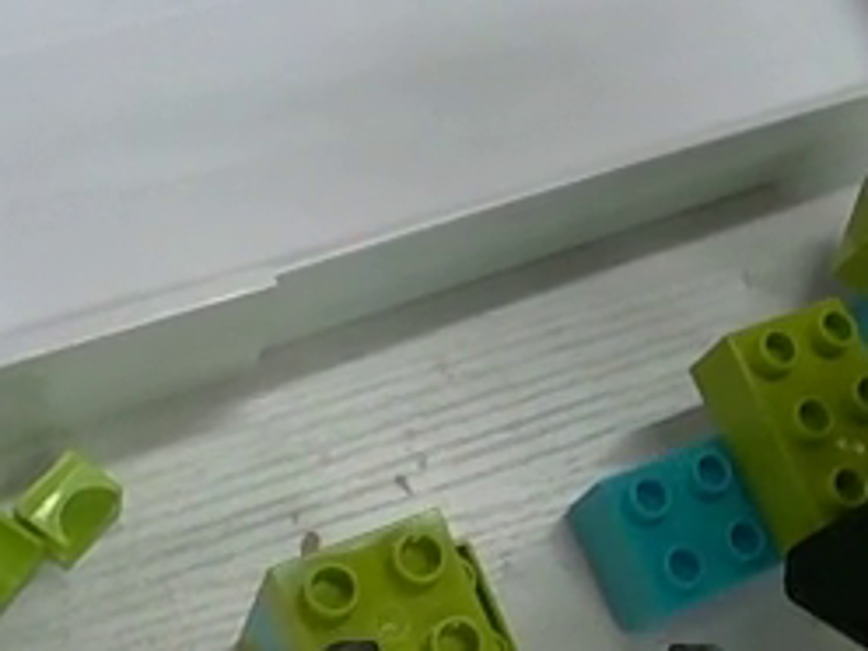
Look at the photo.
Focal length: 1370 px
(1) Placing a thin print of this photo face up on a lightbox and looking down, which side would the lime-and-teal brick located at (670, 530) appear on: right or left?
Solution: right
(2) If the lime-and-teal brick located at (670, 530) were spun around to face directly away from the lime eight-stud brick located at (803, 407), which side of the picture would it be facing, left or right?
Solution: left
(3) Which side should I shove the lime eight-stud brick located at (803, 407) from, right or left, so it slides out of the frame across the closer side edge?
Solution: left
(4) Suppose the photo is turned upside down. Does the lime-and-teal brick located at (670, 530) end up nearer the top than the lime eight-stud brick located at (803, 407)?
Solution: yes
